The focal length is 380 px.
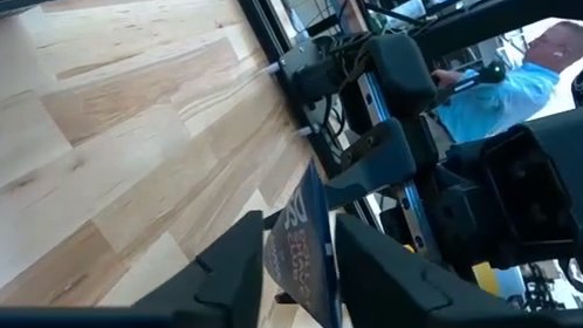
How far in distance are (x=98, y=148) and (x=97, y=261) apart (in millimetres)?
81

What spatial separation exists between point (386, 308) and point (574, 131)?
0.13 m

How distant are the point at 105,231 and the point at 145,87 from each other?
138 millimetres

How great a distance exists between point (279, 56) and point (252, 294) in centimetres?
53.9

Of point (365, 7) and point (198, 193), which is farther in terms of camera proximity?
point (365, 7)

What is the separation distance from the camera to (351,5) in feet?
5.29

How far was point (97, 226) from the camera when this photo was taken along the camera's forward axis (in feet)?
0.80

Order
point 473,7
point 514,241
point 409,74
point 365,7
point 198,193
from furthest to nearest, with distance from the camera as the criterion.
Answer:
point 365,7, point 473,7, point 198,193, point 409,74, point 514,241

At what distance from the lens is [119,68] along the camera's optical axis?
1.004 feet

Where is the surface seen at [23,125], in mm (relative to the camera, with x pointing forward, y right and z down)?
(219, -164, -23)

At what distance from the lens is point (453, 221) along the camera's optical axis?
0.19 meters

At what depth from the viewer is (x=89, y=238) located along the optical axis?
0.23 meters

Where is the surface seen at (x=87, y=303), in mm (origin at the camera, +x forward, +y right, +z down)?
(220, -124, 85)

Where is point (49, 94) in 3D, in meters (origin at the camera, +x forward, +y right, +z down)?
(0.241, -0.162, -0.047)

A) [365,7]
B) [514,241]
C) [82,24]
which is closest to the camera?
[514,241]

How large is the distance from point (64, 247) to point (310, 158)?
0.43 meters

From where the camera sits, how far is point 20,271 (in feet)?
0.63

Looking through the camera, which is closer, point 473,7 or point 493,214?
point 493,214

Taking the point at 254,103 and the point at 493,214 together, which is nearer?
the point at 493,214

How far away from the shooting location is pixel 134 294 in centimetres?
25.1

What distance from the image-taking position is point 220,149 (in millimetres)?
398

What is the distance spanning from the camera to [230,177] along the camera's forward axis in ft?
1.30

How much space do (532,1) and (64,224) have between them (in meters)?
0.51
